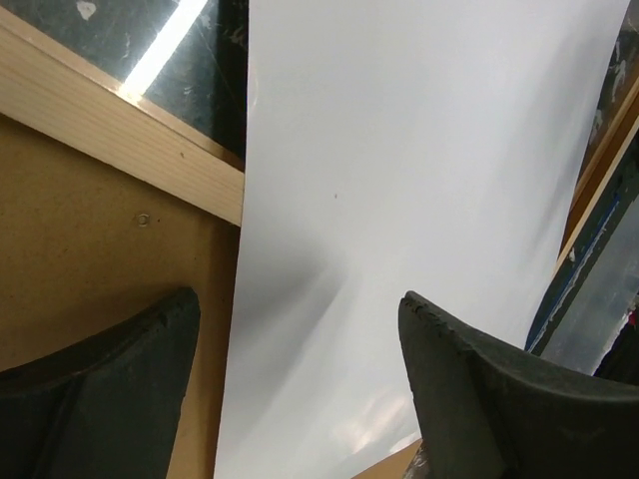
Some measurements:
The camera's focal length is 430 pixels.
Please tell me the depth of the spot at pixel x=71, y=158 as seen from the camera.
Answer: 10.9 cm
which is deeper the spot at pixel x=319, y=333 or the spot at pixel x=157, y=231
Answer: The spot at pixel x=319, y=333
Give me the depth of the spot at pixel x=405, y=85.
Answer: 17.0 cm
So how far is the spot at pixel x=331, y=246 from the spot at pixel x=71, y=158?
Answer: 9.9 cm
